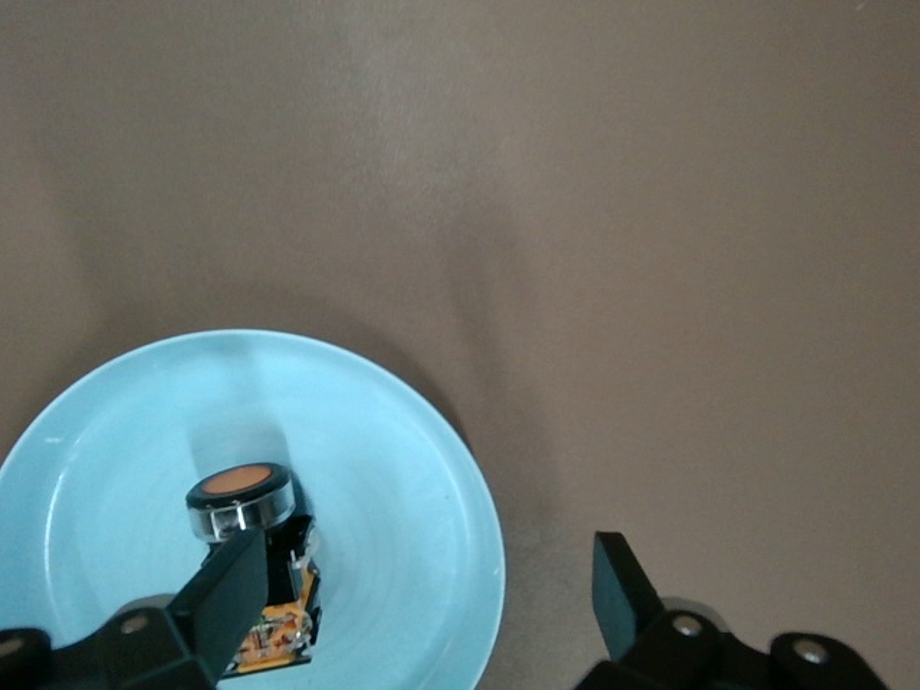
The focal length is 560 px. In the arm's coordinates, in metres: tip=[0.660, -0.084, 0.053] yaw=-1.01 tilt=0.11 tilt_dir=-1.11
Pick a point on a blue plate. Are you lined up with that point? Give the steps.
Blue plate: pixel (97, 477)
Going straight down, the gripper lands at: (423, 498)
Error right in the image ≈ -0.121 m
Error up in the image ≈ 0.014 m
Image right, in the arm's axes = (cos(yaw), sin(yaw)) = (cos(-1.01), sin(-1.01)) = (0.532, -0.847)
Image up, in the arm's axes = (-sin(yaw), cos(yaw)) = (0.847, 0.532)
Move = error right · image right + error up · image up = -0.121 · (0.532, -0.847) + 0.014 · (0.847, 0.532) = (-0.053, 0.110) m
Target = tip + move = (0.660, -0.084) + (-0.053, 0.110) = (0.607, 0.026) m
Distance to move = √((-0.053)² + 0.110²) = 0.122 m
Lined up (within 0.02 m)? 0.122 ≥ 0.02, so no
